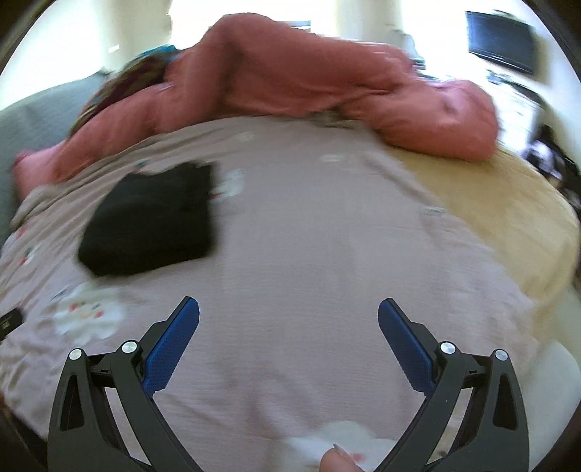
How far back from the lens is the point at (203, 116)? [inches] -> about 21.5 in
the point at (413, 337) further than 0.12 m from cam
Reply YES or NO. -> NO
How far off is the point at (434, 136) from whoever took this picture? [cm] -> about 37.4 cm
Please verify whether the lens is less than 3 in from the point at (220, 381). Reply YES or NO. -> NO
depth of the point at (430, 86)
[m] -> about 0.382 m
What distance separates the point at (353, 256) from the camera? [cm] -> about 21.7 cm
